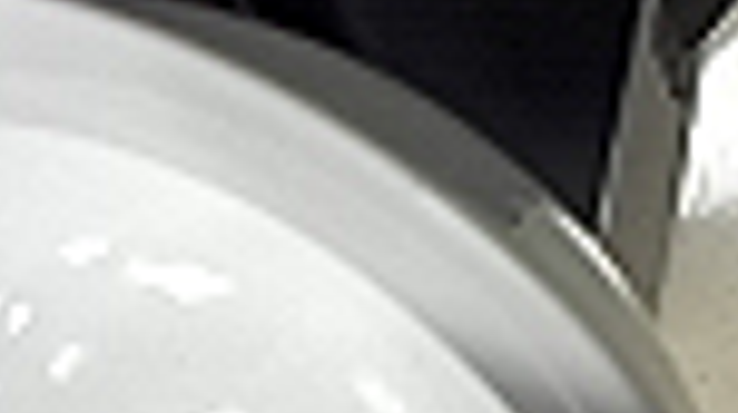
From the viewpoint of this photo, the pale bowl located at column 103, row 378 is 16.6 centimetres away.
The spot at pixel column 624, row 388 and the spot at pixel column 182, row 132 sit about 6.2 centimetres from each other.
The 3D distance between the pale bowl located at column 103, row 378 and the spot at pixel column 34, row 103 comes to 6.4 centimetres.
The direct distance between the spot at pixel column 221, row 54 and the spot at pixel column 713, row 132 works out to 64.8 centimetres.
The spot at pixel column 624, row 388 sits 10.3 centimetres from the camera.
Along the camera's viewing axis, the spot at pixel column 713, row 132 is 68.6 centimetres out.
